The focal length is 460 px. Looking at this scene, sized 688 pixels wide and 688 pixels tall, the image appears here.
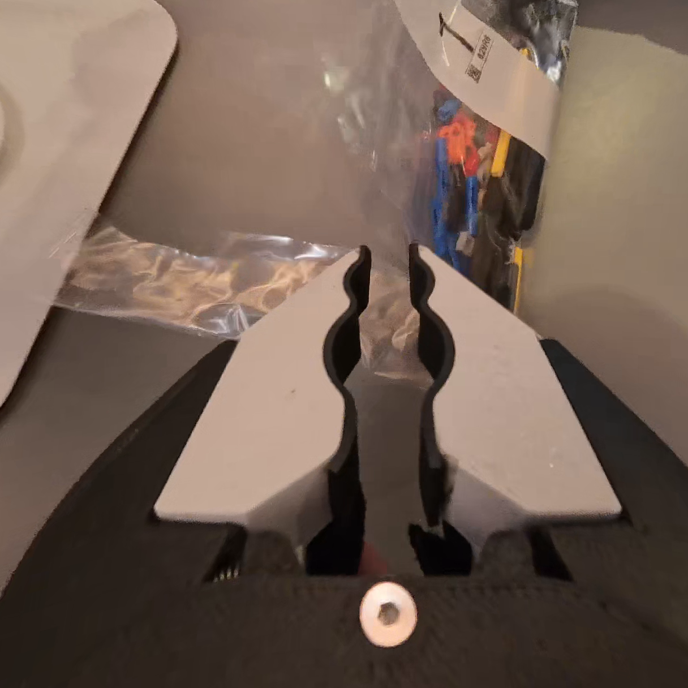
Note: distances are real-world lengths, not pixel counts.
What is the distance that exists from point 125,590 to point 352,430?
0.116ft

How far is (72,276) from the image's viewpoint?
0.190m

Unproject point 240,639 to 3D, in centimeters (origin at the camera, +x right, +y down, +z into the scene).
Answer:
(-1.0, 3.0, 5.2)

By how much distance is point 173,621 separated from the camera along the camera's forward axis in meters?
0.054

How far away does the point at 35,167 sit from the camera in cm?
19.8

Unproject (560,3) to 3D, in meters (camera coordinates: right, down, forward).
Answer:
(0.116, -0.182, 0.213)

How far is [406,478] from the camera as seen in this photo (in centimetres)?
17.7

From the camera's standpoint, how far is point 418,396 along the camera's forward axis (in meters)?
0.185

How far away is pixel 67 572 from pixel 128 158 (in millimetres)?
190

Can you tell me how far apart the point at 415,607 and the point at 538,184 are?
199 millimetres

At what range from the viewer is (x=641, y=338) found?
0.645ft

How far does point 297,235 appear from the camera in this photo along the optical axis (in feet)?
0.657

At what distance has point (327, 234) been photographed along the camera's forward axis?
0.201 metres

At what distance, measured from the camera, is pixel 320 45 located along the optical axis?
0.753 feet

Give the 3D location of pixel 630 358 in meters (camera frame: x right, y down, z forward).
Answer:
(0.131, 0.006, 0.194)
